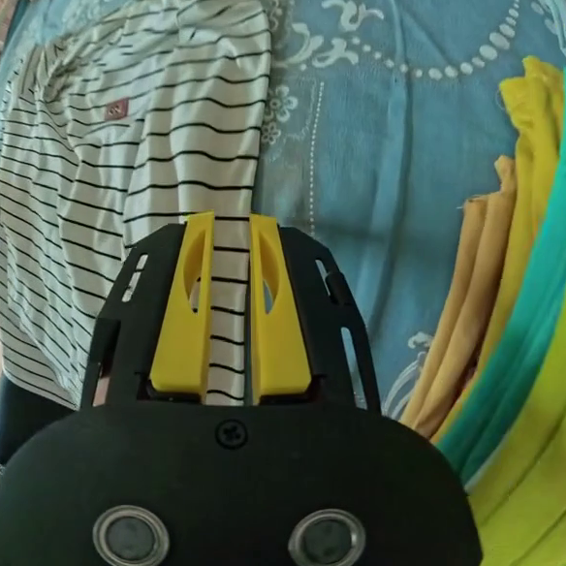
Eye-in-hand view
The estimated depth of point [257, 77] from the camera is 20.3 centimeters.
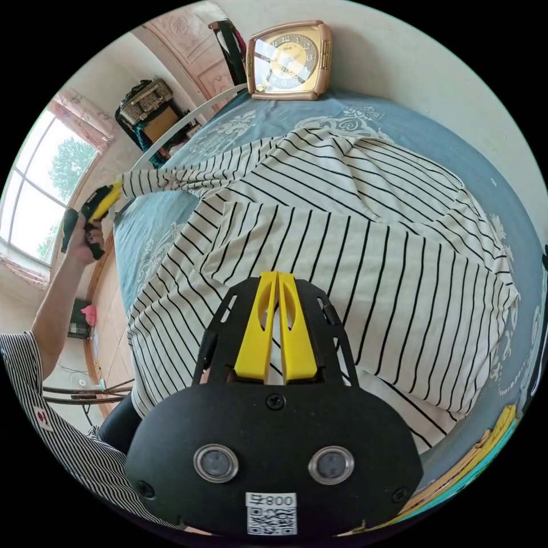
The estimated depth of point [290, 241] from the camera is 22.0 centimeters.
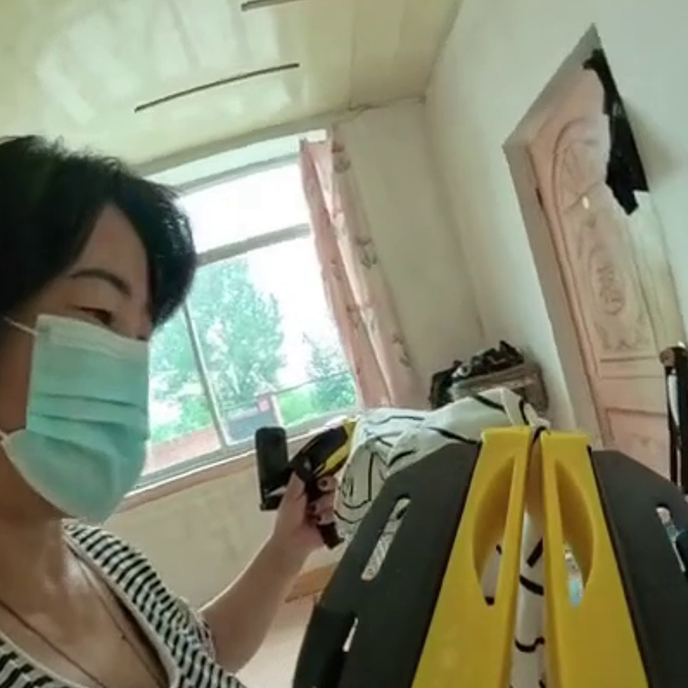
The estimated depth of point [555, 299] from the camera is 256.0 centimeters.
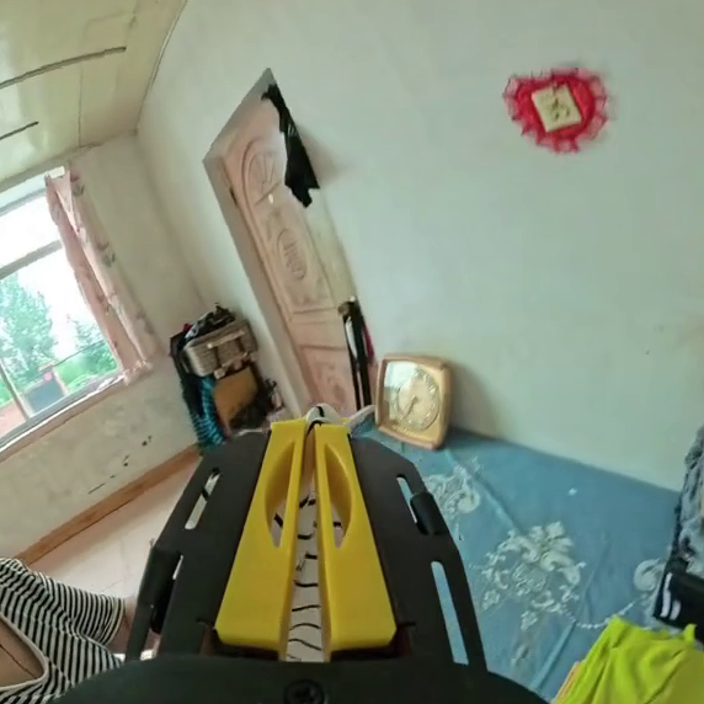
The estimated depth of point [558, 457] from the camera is 114.9 centimeters.
